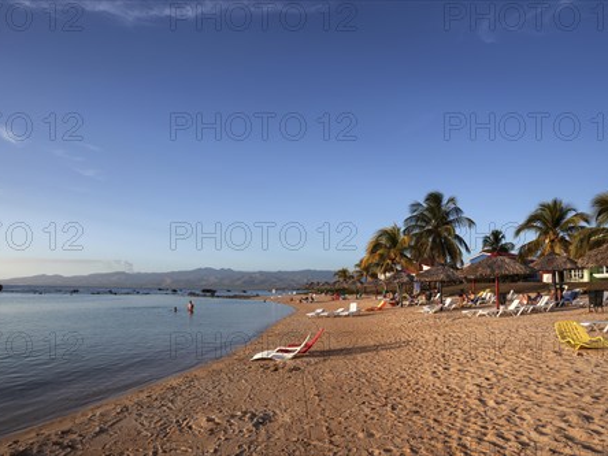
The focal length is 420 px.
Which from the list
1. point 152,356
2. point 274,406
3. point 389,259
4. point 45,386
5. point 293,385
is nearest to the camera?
point 274,406

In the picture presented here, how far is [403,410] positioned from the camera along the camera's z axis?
6510 mm

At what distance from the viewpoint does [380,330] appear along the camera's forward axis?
56.6 feet

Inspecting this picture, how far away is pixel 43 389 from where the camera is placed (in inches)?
425

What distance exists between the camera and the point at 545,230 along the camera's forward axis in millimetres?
28448

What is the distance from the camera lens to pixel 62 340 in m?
20.3

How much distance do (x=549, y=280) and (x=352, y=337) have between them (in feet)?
99.2

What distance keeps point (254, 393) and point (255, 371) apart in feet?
7.60

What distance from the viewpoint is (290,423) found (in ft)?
20.8

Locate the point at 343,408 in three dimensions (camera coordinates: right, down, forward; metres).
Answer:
(0.63, 2.93, 6.87)

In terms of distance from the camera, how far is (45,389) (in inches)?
425

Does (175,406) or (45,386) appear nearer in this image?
(175,406)

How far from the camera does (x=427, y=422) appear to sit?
230 inches

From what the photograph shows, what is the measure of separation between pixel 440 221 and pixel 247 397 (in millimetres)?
25507

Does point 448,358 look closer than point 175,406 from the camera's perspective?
No

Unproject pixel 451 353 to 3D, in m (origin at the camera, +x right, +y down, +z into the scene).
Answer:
(3.56, 3.05, 10.27)

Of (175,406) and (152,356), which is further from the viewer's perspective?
(152,356)

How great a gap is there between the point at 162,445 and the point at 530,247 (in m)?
30.0

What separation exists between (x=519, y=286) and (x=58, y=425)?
1428 inches

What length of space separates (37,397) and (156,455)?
639 cm

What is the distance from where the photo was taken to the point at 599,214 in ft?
71.4

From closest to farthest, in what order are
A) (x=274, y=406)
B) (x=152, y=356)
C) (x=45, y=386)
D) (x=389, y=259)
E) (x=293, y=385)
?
(x=274, y=406) < (x=293, y=385) < (x=45, y=386) < (x=152, y=356) < (x=389, y=259)

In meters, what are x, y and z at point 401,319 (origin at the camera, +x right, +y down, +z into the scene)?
(4.59, 4.30, 19.89)
